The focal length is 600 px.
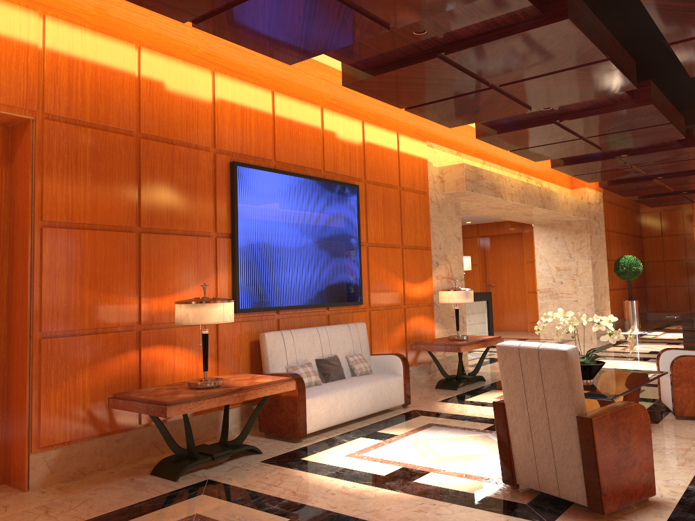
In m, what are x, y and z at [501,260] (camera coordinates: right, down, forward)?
(4.34, 0.67, 16.89)

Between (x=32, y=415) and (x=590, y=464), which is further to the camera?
(x=32, y=415)

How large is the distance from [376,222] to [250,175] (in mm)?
2231

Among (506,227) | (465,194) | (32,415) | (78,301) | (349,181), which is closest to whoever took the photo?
(32,415)

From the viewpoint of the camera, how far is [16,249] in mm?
4414

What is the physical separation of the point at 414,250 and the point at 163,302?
13.5ft

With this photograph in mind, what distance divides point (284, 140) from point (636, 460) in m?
4.43

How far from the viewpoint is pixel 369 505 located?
3.69 metres

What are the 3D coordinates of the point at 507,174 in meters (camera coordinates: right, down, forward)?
(2.99, -1.16, 11.24)

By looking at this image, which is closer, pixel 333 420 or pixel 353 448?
pixel 353 448

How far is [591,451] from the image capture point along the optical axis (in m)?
3.33

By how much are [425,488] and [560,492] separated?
0.87 meters

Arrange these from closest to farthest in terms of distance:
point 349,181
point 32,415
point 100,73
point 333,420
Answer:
point 32,415, point 100,73, point 333,420, point 349,181

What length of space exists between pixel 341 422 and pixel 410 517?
2256mm

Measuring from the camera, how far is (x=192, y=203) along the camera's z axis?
5.41 m

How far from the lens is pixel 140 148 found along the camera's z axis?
504 centimetres

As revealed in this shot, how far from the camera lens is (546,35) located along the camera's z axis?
478 cm

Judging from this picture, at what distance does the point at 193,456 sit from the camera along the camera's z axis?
4457 millimetres

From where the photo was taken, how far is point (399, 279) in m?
7.98

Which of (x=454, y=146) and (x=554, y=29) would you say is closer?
(x=554, y=29)

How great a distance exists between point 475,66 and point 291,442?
3.72 m

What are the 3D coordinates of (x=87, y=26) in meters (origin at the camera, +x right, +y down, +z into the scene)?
(-2.06, -1.67, 4.77)

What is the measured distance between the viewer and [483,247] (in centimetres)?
1714
